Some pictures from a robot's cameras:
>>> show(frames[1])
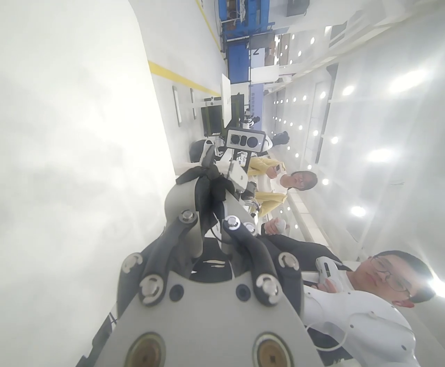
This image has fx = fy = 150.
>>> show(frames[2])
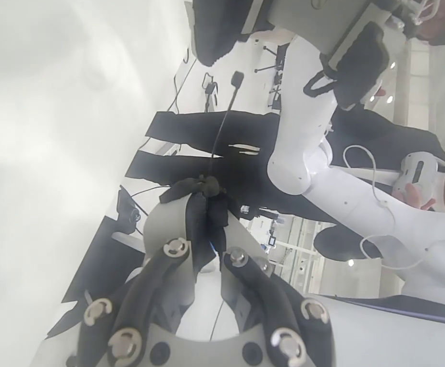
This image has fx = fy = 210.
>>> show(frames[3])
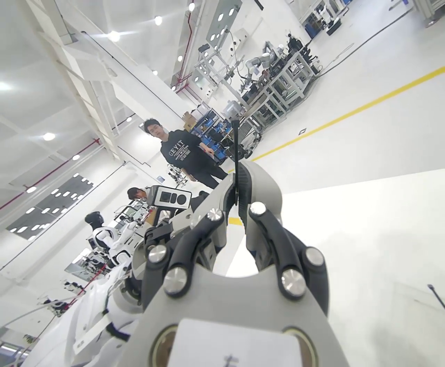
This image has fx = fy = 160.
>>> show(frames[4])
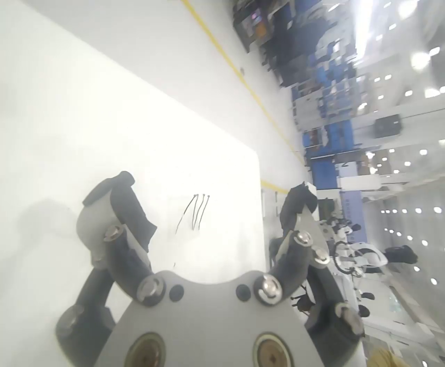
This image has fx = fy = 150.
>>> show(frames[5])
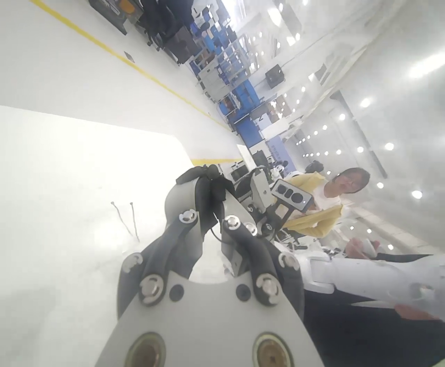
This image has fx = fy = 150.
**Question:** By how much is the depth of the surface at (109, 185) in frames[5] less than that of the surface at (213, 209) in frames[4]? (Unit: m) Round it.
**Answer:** 0.1 m

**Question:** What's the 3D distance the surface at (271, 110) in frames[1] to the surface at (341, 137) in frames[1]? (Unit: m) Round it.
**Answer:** 3.4 m

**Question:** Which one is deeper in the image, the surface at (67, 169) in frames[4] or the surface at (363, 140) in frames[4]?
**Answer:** the surface at (363, 140) in frames[4]

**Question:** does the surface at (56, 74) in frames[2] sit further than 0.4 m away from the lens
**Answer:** no

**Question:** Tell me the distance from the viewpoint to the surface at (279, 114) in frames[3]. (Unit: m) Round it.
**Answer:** 4.0 m

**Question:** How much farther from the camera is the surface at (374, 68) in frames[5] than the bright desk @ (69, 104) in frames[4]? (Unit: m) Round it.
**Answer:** 5.8 m

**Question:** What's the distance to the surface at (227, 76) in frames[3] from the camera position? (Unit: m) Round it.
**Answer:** 4.2 m

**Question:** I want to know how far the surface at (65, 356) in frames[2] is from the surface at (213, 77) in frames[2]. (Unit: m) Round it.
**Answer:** 2.5 m

